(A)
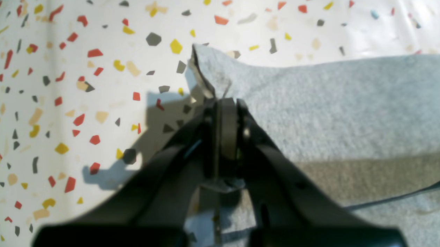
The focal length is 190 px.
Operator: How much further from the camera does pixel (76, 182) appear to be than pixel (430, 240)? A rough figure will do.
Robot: 2 inches.
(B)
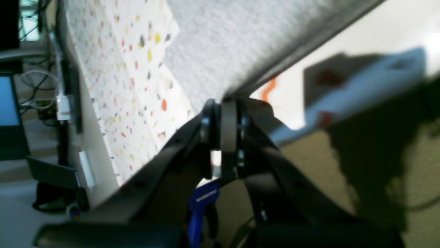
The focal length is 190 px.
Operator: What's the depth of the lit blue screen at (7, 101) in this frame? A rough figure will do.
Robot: 36 inches.
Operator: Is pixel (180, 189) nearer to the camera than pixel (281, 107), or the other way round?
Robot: Pixel (180, 189).
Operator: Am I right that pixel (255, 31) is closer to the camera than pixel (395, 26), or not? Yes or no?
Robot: No.
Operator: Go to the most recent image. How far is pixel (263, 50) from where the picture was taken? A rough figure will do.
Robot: 4 inches.
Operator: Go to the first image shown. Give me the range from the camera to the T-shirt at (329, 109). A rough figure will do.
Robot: 6 inches.
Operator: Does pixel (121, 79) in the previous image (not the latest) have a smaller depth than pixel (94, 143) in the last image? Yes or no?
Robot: Yes.
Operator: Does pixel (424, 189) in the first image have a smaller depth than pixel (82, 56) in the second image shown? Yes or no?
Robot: Yes.
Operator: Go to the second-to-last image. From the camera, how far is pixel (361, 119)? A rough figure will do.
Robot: 6 inches.
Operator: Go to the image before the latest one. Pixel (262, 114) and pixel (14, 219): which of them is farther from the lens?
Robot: Pixel (14, 219).
